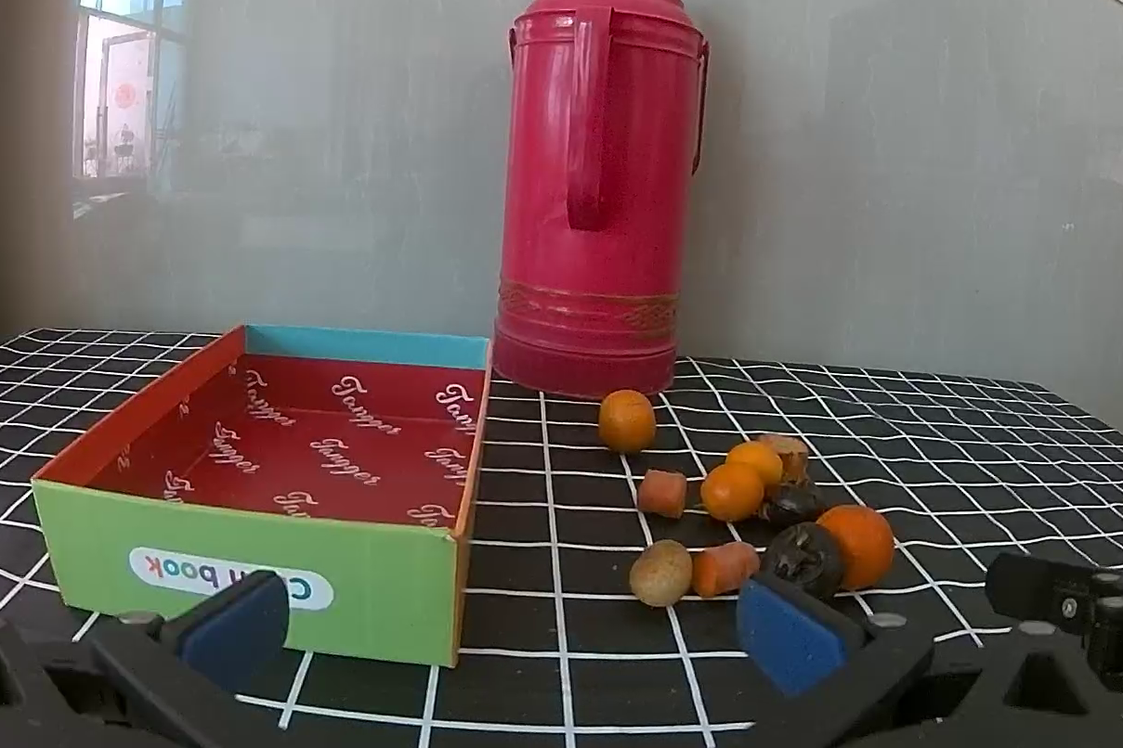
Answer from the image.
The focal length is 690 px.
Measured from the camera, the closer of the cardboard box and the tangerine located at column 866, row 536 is the tangerine.
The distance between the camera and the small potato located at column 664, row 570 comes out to 10.5 in.
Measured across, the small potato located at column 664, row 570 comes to 1.1 in.
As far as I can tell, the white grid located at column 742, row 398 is 20.8 in from the camera.
